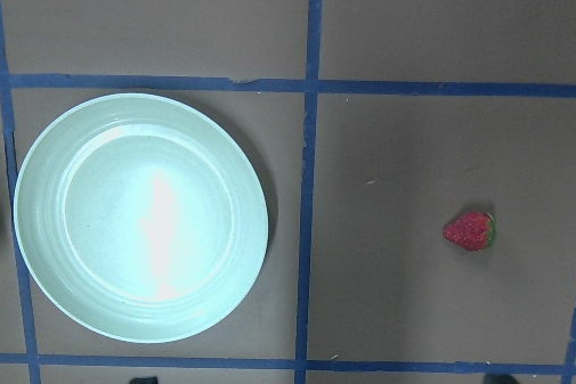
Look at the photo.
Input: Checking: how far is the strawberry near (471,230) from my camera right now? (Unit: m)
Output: 0.413 meters
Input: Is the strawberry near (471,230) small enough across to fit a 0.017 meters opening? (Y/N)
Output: N
